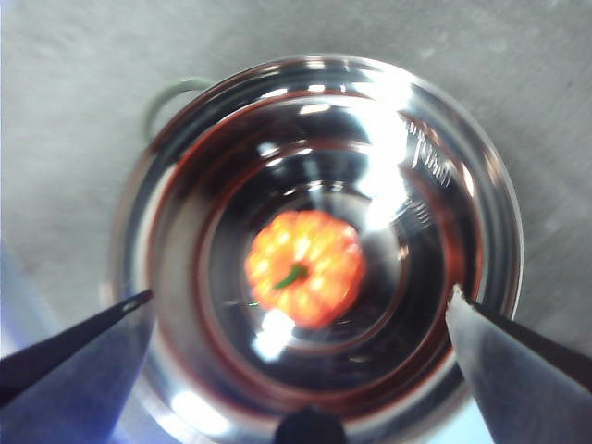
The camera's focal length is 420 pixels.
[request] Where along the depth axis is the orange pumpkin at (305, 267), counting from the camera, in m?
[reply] 0.263
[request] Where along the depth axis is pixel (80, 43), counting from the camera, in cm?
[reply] 48.7
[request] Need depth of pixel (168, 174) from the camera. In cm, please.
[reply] 28.5
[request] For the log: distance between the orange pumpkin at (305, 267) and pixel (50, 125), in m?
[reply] 0.366
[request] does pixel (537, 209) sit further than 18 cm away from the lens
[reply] yes
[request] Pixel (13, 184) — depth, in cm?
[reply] 44.6
